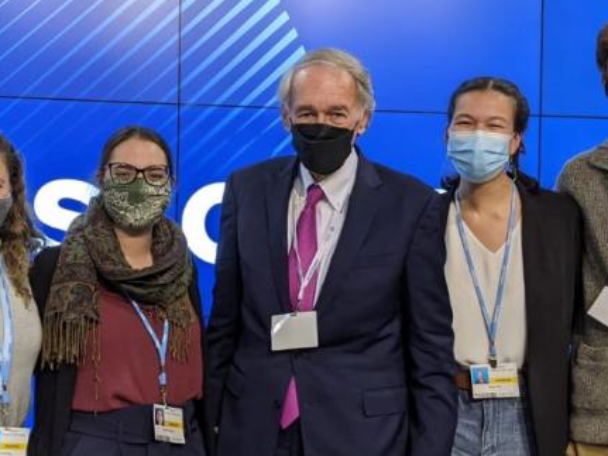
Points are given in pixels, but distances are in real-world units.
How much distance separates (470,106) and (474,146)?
0.12 meters

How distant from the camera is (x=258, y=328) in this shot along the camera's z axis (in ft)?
6.82

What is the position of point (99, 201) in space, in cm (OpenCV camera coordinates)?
(-52, -7, 213)

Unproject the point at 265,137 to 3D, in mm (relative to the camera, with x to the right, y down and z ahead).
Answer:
(-155, -358, 3381)

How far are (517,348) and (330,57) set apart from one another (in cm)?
88

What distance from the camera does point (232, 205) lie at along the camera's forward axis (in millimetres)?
2219

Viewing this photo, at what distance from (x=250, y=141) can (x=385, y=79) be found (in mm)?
601

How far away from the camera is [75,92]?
3.22 m

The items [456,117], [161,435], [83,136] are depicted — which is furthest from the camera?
[83,136]

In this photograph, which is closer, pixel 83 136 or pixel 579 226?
pixel 579 226

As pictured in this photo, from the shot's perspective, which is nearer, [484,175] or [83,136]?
[484,175]

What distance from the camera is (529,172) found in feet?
11.7

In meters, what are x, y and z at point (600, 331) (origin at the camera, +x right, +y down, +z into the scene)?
(0.77, 0.27, 2.26)

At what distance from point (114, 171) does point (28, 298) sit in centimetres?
38

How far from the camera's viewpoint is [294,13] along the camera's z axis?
341 cm

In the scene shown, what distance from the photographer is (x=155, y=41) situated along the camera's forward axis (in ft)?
10.8

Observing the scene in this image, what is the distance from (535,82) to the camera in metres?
3.55

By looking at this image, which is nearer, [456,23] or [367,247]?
[367,247]

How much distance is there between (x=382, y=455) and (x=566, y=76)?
2.12 meters

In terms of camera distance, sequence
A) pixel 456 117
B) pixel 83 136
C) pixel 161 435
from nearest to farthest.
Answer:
pixel 161 435, pixel 456 117, pixel 83 136

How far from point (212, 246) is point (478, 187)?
4.36 ft

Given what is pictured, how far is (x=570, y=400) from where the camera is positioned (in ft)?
7.54

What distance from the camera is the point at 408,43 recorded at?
3.47m
